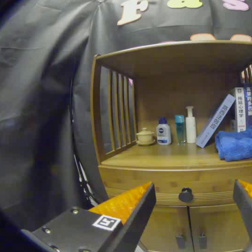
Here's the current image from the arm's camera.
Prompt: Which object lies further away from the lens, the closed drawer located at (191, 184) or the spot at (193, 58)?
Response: spot at (193, 58)

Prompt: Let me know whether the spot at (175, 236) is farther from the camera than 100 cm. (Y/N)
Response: N.

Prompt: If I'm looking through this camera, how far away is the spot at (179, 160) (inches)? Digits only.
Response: 16.7

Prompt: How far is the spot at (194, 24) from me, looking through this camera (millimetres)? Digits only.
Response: 640

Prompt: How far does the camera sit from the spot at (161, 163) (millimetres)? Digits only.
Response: 425

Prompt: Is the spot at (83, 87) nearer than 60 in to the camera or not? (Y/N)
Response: Y.

